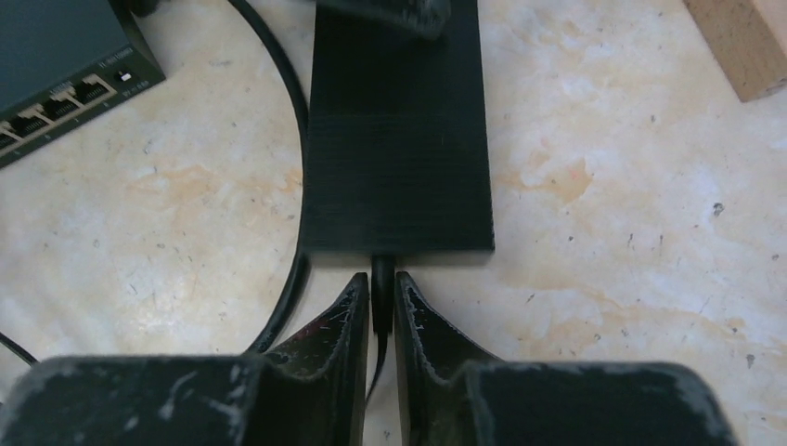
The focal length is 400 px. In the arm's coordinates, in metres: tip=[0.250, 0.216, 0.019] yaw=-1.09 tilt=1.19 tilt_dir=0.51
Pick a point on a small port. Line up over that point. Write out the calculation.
Small port: pixel (58, 109)
Spot straight below the gripper: (383, 281)
Error right in the picture ≈ -0.144 m
Error up in the picture ≈ 0.075 m
Picture right, in the arm's axes = (cos(yaw), sin(yaw)) = (cos(-1.09), sin(-1.09)) = (0.462, -0.887)
Picture up, in the arm's axes = (-sin(yaw), cos(yaw)) = (0.887, 0.462)
Move = error right × picture right + error up × picture up = -0.144 × (0.462, -0.887) + 0.075 × (0.887, 0.462) = (0.000, 0.162) m
Target = tip + move = (0.250, 0.216) + (0.000, 0.162) = (0.250, 0.378) m
Length of the move = √(0.000² + 0.162²) = 0.162 m
Already lined up (within 0.02 m)? 0.162 ≥ 0.02, so no
